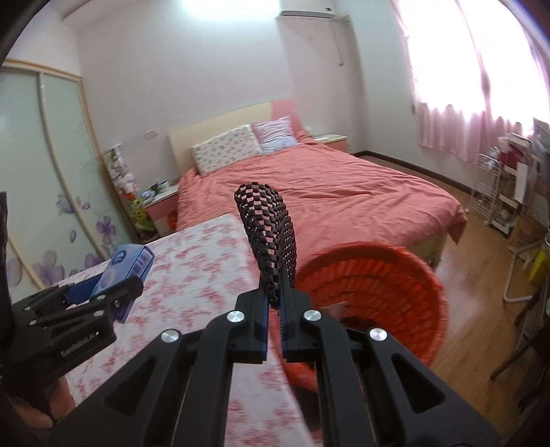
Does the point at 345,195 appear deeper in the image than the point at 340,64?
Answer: No.
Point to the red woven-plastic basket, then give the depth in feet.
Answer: 385,292, 1.3 feet
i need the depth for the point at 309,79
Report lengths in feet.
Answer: 7.3
